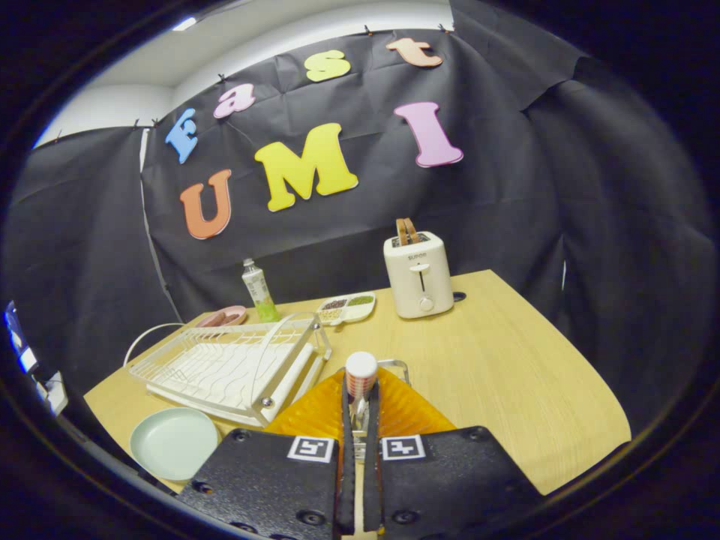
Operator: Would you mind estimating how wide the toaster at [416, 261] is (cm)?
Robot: approximately 11.7cm
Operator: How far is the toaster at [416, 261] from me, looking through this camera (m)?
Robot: approximately 0.444m
